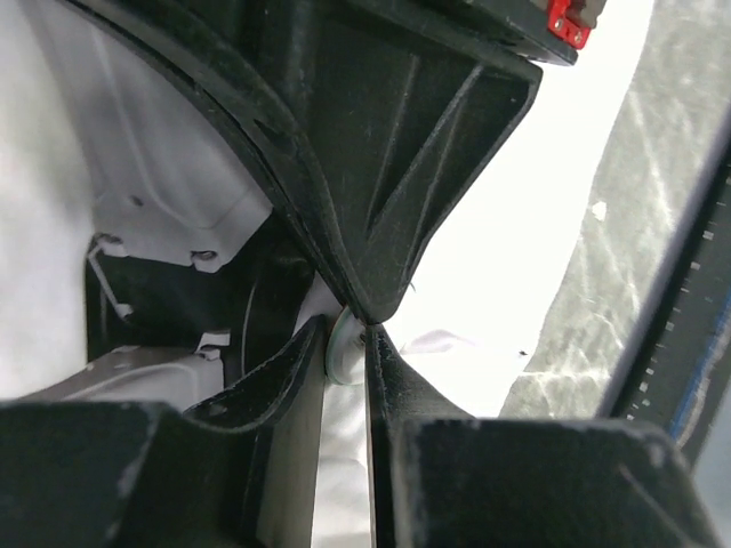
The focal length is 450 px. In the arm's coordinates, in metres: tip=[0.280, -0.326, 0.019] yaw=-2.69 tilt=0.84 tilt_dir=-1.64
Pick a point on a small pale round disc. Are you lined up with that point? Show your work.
Small pale round disc: pixel (342, 344)
Where the gripper would land if lowered vertically: (346, 330)
Offset right in the image ≈ -0.005 m
Offset up in the image ≈ -0.002 m
Image right, in the arm's axes = (cos(yaw), sin(yaw)) = (cos(-2.69), sin(-2.69)) = (-0.900, -0.436)
Image up, in the arm's axes = (-sin(yaw), cos(yaw)) = (0.436, -0.900)
Move = offset right × image right + offset up × image up = -0.005 × (-0.900, -0.436) + (-0.002) × (0.436, -0.900) = (0.004, 0.004) m
Target = tip + move = (0.280, -0.326) + (0.004, 0.004) = (0.284, -0.322) m
Distance to move = √(0.004² + 0.004²) = 0.006 m
Lined up (within 0.02 m)? 0.006 < 0.02, so yes
